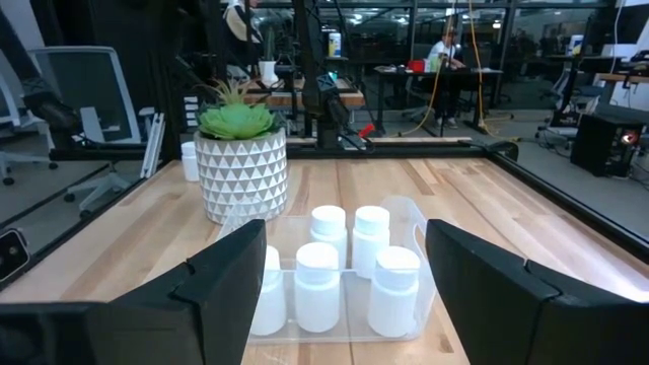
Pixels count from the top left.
gripper advance needed to reach the plant pot at [241, 165] = 321 millimeters.
TCP correction for the bottle at [395, 279] = 44 millimeters to the right; 99 millimeters down.
the white cap at [372, 216] depth along approach from fingertips = 201 millimeters.
gripper advance needed to reach the bottle at [395, 279] = 110 millimeters.
gripper lateral delta to the plant pot at [241, 165] = 119 millimeters to the left.
L/R of the white cap at [372, 216] w.r.t. gripper = Right.
